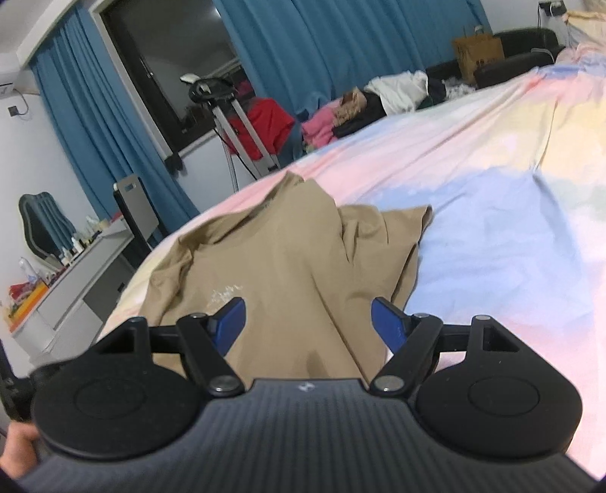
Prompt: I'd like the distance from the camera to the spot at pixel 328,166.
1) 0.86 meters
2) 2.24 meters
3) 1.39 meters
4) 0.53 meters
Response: 4)

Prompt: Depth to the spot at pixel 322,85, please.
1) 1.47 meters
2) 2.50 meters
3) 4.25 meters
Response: 1)

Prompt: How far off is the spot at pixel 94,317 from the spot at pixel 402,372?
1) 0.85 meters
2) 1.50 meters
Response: 2)

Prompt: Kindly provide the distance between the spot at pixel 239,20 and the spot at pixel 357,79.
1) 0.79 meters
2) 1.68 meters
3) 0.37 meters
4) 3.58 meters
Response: 1)

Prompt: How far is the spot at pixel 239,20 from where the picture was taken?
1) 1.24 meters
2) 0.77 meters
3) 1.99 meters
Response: 1)

